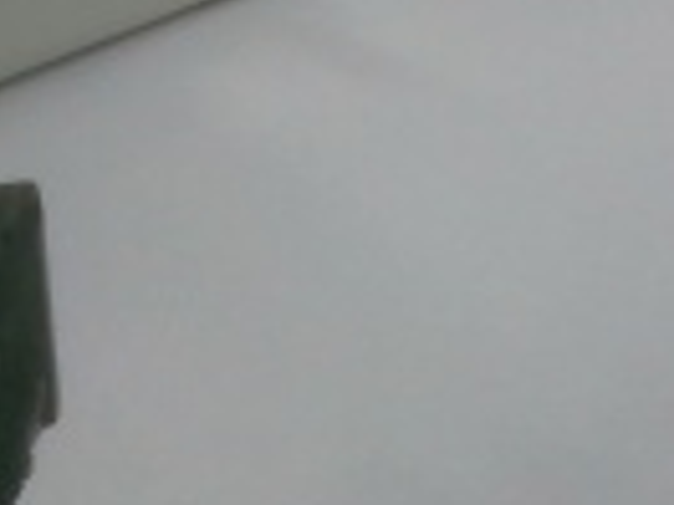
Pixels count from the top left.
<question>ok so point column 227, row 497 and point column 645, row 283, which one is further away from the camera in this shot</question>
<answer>The more distant is point column 645, row 283.</answer>
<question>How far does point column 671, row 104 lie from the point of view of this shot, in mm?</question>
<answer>It's roughly 355 mm from the lens.</answer>
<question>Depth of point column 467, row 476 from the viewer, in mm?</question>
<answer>Its depth is about 245 mm.</answer>
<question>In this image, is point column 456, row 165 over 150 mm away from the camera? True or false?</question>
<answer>true</answer>
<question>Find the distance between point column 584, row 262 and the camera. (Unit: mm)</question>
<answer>Roughly 297 mm.</answer>
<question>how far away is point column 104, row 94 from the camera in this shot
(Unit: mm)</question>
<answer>Maybe 387 mm.</answer>
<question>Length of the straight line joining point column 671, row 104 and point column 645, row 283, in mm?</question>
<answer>~91 mm</answer>
